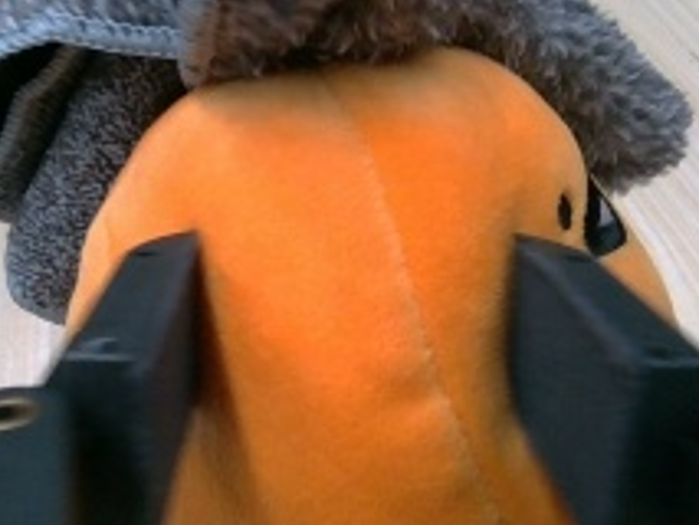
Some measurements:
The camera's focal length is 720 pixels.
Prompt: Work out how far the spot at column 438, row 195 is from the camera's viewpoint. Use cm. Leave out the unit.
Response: 8.9

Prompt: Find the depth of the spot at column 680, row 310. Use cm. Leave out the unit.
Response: 24.3

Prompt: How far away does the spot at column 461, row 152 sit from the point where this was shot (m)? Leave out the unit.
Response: 0.091

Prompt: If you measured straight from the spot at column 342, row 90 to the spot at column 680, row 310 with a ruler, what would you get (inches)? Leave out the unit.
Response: 7.2

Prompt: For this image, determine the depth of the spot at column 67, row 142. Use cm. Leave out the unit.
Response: 13.8

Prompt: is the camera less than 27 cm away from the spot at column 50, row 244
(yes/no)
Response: yes

